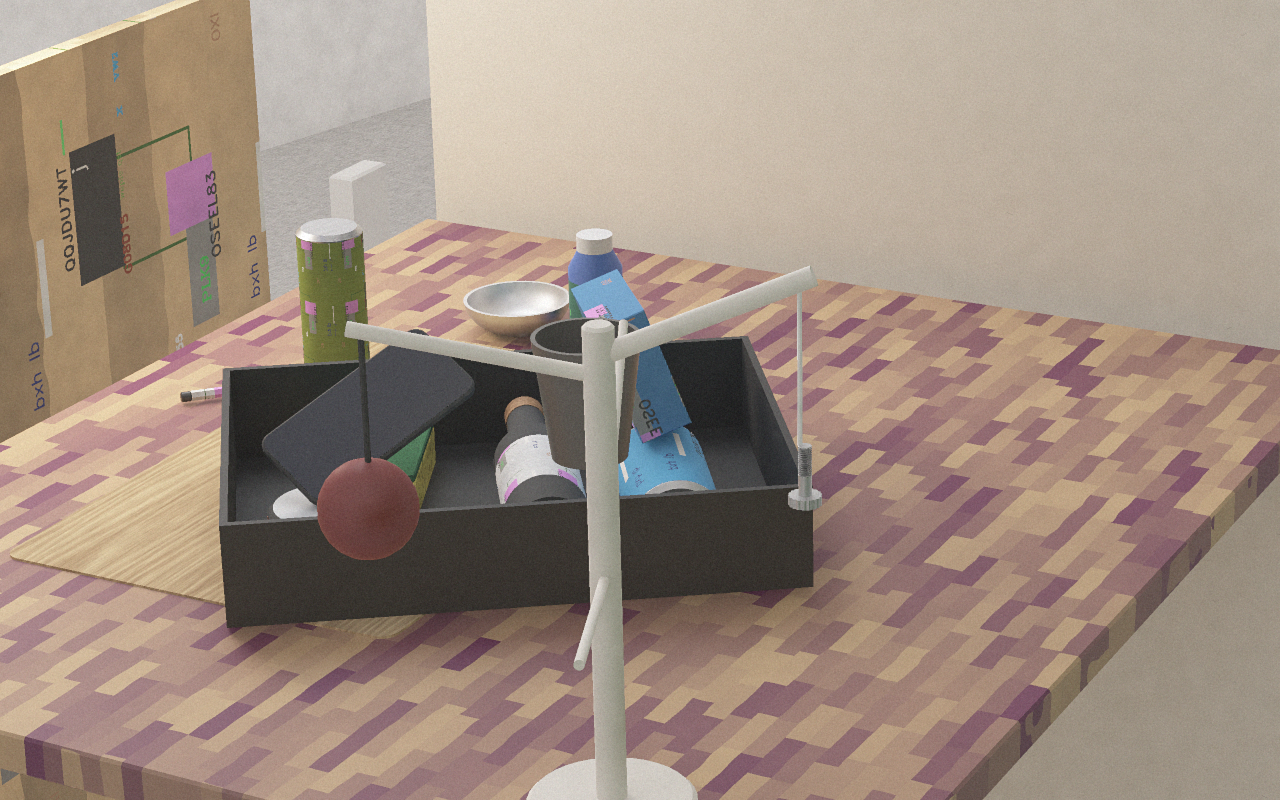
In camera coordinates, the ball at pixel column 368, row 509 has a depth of 1.8 m.
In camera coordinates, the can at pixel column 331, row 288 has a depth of 2.5 m.
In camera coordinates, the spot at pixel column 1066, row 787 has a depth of 2.8 m.
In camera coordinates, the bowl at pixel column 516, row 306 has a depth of 2.7 m.
